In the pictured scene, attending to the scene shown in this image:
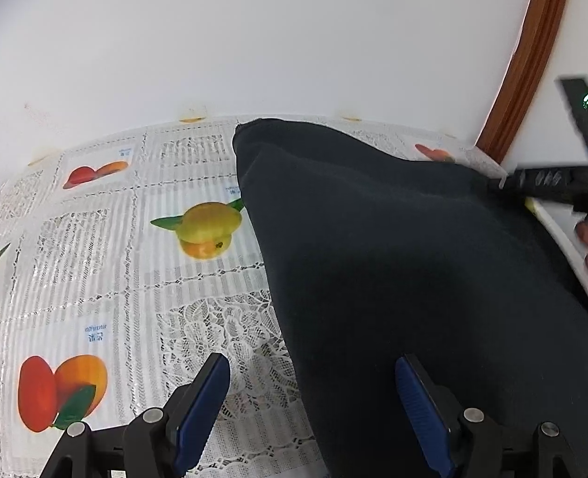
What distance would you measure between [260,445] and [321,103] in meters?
0.450

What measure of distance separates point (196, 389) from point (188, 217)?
0.587 feet

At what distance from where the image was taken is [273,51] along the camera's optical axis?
34.8 cm

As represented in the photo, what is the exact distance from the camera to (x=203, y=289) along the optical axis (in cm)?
18.7

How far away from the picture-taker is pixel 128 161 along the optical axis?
0.291 meters

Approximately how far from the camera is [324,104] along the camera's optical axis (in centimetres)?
42.9

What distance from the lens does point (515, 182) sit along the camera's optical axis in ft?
0.630

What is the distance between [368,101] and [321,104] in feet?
0.283

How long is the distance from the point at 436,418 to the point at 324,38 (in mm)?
455

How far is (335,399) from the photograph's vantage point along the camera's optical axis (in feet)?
0.347

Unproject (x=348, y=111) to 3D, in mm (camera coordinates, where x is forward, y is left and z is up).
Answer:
(449, -87, 218)

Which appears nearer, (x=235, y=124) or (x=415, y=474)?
(x=415, y=474)

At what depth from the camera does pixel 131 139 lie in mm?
329

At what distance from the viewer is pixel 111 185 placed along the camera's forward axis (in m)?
0.258

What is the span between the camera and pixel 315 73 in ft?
1.273

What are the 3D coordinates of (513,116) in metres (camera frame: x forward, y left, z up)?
(0.489, -0.506, 0.318)

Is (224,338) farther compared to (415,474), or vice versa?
(224,338)

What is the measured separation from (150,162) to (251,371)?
0.853 feet

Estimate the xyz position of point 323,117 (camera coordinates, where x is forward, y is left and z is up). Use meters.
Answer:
(0.439, -0.046, 0.200)

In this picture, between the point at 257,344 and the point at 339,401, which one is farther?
the point at 257,344

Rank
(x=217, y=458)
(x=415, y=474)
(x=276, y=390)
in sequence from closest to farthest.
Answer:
1. (x=415, y=474)
2. (x=217, y=458)
3. (x=276, y=390)

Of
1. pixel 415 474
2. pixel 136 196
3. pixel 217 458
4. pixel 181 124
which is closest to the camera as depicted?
pixel 415 474

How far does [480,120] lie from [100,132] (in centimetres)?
74.6
